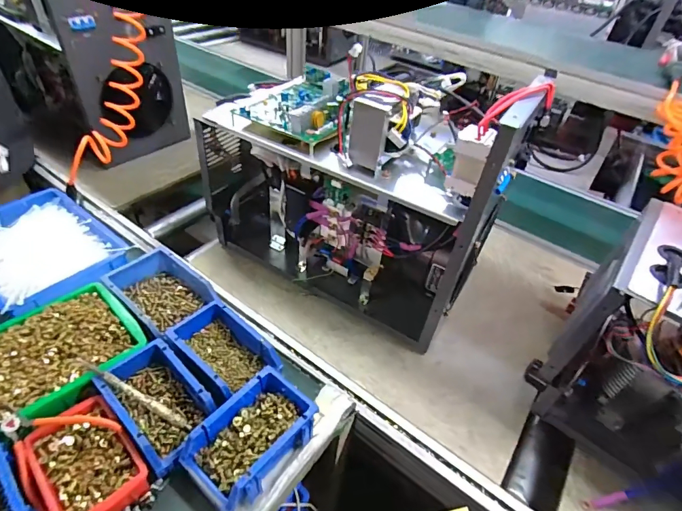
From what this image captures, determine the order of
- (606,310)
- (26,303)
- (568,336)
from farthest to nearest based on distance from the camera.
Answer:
(26,303) → (568,336) → (606,310)

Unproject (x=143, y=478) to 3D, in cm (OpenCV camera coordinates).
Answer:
(-24.3, 27.4, 49.8)

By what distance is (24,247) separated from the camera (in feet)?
2.469

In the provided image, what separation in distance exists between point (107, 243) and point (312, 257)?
0.393m

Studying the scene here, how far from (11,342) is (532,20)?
5.237ft

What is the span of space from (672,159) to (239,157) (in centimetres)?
85.8

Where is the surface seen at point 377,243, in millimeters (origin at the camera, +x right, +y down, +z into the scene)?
(63, -21, 707)

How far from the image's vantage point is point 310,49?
1942 mm

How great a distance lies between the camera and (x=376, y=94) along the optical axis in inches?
23.55

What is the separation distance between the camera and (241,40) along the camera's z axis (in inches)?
78.86

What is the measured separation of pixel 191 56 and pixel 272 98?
4.504 feet

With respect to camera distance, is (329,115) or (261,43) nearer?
(329,115)

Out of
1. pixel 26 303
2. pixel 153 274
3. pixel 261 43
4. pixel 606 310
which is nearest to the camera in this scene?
pixel 606 310

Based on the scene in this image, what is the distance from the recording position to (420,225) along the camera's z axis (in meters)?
0.680

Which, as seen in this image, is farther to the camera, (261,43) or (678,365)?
(261,43)

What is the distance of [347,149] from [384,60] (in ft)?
5.555

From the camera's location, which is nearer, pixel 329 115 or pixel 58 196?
pixel 329 115

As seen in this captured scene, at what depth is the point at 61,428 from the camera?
52.8 cm

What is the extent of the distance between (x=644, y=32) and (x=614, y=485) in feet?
4.100

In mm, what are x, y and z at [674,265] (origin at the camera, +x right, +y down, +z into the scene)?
(412, 12, 500)

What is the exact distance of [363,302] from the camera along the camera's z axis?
2.671 ft

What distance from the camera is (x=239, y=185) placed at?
2.982 ft

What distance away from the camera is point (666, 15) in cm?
113.9
